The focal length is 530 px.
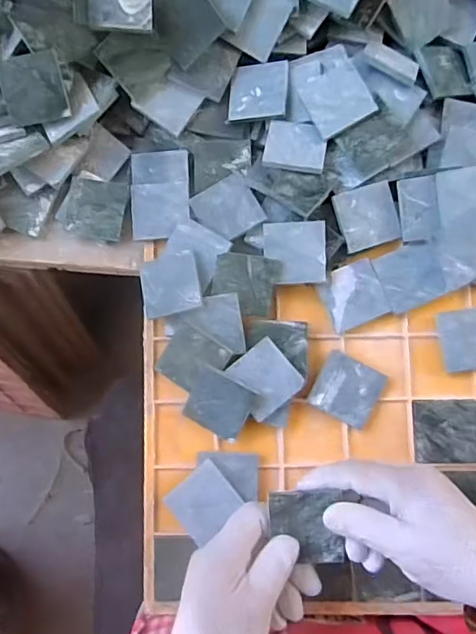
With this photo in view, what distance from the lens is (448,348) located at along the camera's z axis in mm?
429

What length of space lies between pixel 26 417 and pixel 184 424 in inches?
23.32

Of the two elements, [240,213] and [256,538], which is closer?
[256,538]

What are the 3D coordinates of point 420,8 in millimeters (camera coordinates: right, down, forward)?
(154, -260, 468)

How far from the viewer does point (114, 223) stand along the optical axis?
45.5cm

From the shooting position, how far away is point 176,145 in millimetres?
468

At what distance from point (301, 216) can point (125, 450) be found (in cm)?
24.5

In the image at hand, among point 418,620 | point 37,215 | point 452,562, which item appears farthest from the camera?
point 37,215

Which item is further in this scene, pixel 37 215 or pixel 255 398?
pixel 37 215

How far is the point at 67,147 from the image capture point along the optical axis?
1.499 feet

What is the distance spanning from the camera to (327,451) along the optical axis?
1.386 feet

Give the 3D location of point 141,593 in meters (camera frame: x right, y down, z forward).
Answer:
(-0.077, 0.221, 0.405)

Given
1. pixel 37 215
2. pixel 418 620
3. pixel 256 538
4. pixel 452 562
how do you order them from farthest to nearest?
pixel 37 215 > pixel 418 620 > pixel 256 538 > pixel 452 562

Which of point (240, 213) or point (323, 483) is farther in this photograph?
point (240, 213)

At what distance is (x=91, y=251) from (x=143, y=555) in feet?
0.849

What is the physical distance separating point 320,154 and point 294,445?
9.33 inches

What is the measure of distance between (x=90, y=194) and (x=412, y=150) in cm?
27.1

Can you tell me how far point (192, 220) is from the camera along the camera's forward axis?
443 millimetres

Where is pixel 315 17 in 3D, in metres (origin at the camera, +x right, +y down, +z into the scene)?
(0.064, -0.250, 0.459)

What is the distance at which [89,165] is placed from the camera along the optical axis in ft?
1.551

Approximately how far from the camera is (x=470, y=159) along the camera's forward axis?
44.4cm

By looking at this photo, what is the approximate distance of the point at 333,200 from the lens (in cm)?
43.7

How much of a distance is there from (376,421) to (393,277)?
0.388 ft
